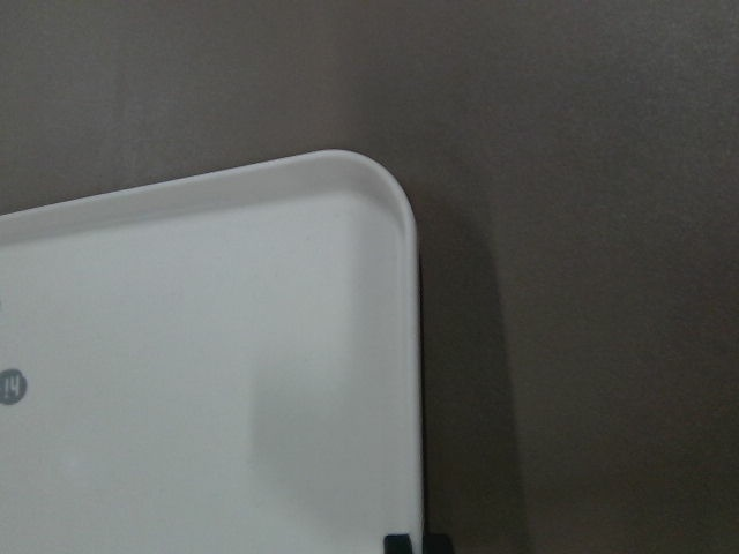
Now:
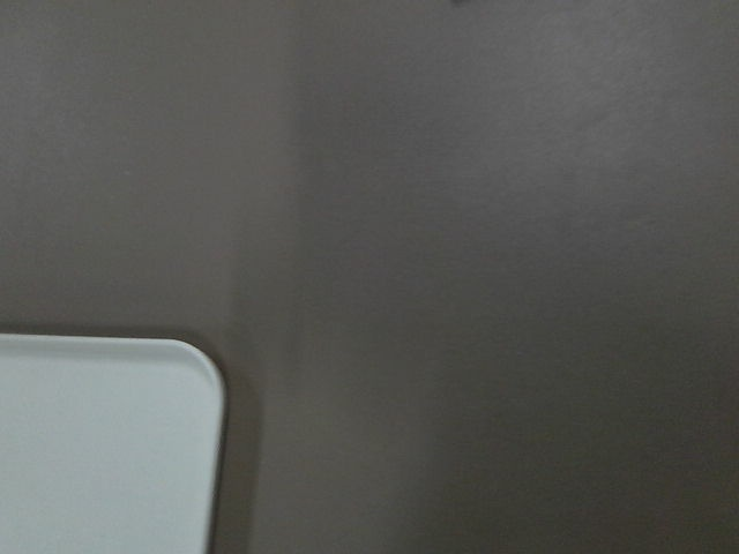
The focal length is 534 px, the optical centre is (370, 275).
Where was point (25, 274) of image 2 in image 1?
[122, 163]
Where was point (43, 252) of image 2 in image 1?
[140, 131]
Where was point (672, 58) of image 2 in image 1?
out of view
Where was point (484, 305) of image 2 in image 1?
out of view
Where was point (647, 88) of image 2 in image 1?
out of view
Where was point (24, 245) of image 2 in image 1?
[118, 128]
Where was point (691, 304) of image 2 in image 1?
out of view
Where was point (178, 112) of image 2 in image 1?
out of view
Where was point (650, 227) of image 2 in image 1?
out of view
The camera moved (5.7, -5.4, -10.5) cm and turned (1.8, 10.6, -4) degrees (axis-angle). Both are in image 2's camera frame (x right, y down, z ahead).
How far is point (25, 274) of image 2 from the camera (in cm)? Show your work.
Same point in image 1: (122, 163)
Lens distortion: small
Without the rotation = (122, 163) rotated by (-1.8, -10.6, 4) degrees = (1, 146)
Disparity in y = 146 - 274 = -128 px
Pixels from centre = 146 - 275 = -129 px
Depth = (focal length × move down - pixels from centre × move ahead) / disparity = (534 × (-5.4) - (-129) × (-10.5)) / (-128) = (-2883.6 - 1354.5) / (-128) = -4238.1 / (-128) = 33.1 cm
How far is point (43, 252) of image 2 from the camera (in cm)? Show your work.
Same point in image 1: (140, 131)
Lens distortion: small
Without the rotation = (140, 131) rotated by (-1.8, -10.6, 4) degrees = (26, 114)
Disparity in y = 114 - 252 = -138 px
Pixels from centre = 114 - 275 = -161 px
Depth = (focal length × move down - pixels from centre × move ahead) / disparity = (534 × (-5.4) - (-161) × (-10.5)) / (-138) = (-2883.6 - 1690.5) / (-138) = -4574.1 / (-138) = 33.1 cm
